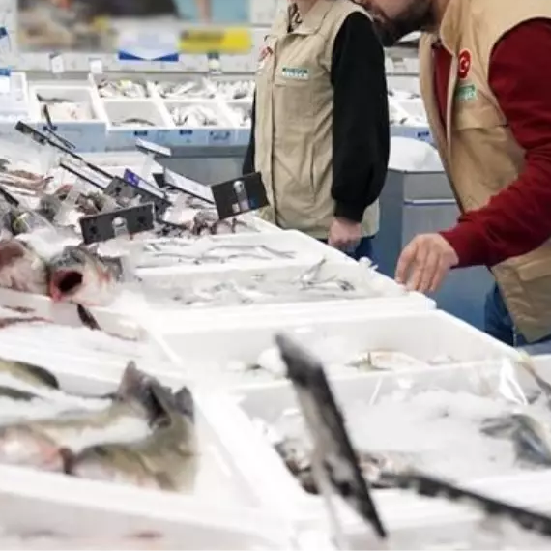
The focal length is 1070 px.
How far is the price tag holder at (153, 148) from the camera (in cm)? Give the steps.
Edges: (135, 143), (172, 155)
Real size ≈ 11.9 cm
Apparent size = √((172 − 135)² + (155 − 143)²) = 39 px
Depth = focal length × real size / apparent size = 1070 × 11.9 / 39 = 326.5 cm
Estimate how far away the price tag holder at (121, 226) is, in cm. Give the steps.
Edges: (81, 231), (155, 216)
Real size ≈ 14.9 cm
Apparent size = √((155 − 81)² + (231 − 216)²) = 76 px
Depth = focal length × real size / apparent size = 1070 × 14.9 / 76 = 209.8 cm
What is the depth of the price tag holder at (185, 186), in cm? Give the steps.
Edges: (163, 176), (213, 197)
Real size ≈ 14.9 cm
Apparent size = √((213 − 163)² + (197 − 176)²) = 54 px
Depth = focal length × real size / apparent size = 1070 × 14.9 / 54 = 295.2 cm
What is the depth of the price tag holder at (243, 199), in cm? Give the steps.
Edges: (214, 202), (265, 187)
Real size ≈ 12.5 cm
Apparent size = √((265 − 214)² + (202 − 187)²) = 53 px
Depth = focal length × real size / apparent size = 1070 × 12.5 / 53 = 252.4 cm
